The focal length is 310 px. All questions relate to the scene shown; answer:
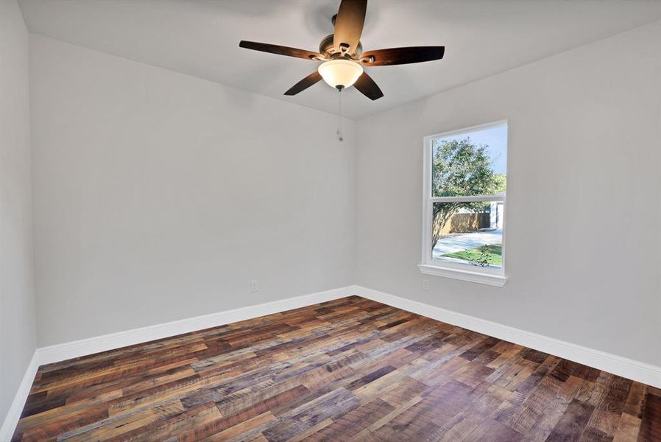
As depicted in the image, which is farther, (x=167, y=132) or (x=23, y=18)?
(x=167, y=132)

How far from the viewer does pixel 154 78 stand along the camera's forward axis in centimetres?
284

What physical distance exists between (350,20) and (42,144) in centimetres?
246

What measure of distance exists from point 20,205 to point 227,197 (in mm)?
1588

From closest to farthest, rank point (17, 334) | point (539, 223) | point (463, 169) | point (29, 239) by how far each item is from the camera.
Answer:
point (17, 334), point (29, 239), point (539, 223), point (463, 169)

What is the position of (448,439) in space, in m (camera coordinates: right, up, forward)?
(0.64, -1.17, 1.67)

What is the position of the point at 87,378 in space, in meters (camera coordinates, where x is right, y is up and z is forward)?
(-1.75, -1.13, 2.23)

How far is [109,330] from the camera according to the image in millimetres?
2674

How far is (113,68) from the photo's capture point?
104 inches

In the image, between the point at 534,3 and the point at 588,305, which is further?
the point at 588,305

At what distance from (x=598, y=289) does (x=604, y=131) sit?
4.00 ft

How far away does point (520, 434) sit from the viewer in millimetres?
1714

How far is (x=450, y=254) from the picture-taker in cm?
351

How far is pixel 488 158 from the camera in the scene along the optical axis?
10.3 feet

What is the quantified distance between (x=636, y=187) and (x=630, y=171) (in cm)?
12

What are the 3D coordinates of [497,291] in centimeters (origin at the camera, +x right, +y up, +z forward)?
(161, -68, 301)

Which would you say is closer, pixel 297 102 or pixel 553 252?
pixel 553 252

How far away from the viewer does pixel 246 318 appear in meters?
3.44

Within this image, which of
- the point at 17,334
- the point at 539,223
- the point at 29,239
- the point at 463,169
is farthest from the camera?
the point at 463,169

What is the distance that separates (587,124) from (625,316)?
148 centimetres

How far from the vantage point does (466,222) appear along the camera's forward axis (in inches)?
132

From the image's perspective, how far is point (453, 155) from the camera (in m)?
3.44

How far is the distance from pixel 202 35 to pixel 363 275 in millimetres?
3304
